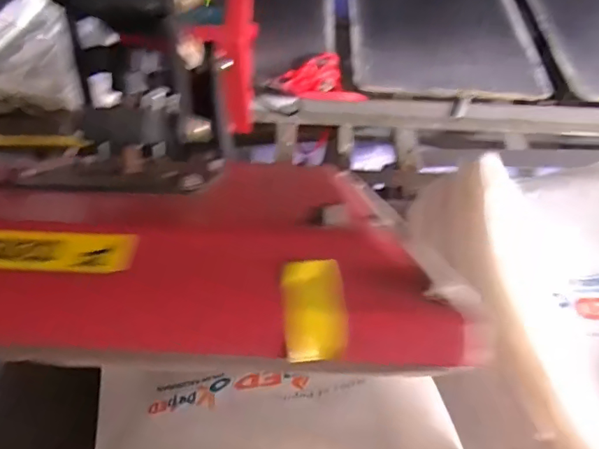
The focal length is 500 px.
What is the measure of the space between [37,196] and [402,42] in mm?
1199

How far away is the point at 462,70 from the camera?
3.968 feet

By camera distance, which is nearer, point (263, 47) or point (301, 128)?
point (301, 128)

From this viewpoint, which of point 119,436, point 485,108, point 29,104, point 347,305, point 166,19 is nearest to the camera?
point 347,305

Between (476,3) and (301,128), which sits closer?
(301,128)

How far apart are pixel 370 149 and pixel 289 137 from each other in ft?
2.71

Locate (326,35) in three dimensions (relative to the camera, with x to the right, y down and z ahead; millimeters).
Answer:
(62, -459, 1214)

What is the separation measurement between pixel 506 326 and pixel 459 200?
0.566 ft

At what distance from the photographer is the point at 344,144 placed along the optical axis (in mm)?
1006

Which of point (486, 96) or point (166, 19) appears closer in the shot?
point (166, 19)

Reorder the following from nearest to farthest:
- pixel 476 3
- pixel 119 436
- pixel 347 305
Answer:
pixel 347 305 → pixel 119 436 → pixel 476 3

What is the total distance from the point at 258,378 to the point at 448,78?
93.1 centimetres

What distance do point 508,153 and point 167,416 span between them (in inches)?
32.12

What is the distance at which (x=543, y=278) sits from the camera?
25.63 inches

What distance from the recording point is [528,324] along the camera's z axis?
596mm

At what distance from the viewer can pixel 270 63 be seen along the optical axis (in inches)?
46.11

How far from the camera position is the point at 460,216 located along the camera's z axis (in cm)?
62.7

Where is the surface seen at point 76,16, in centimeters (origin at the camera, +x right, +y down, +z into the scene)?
(-15.8, -14.7, 33.8)

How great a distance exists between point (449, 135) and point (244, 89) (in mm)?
589

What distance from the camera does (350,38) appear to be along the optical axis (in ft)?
3.99

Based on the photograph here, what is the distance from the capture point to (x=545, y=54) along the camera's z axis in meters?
1.20

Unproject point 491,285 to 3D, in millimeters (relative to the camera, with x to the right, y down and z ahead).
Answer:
(207, 66, 562)

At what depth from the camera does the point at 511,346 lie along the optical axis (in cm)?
51.6
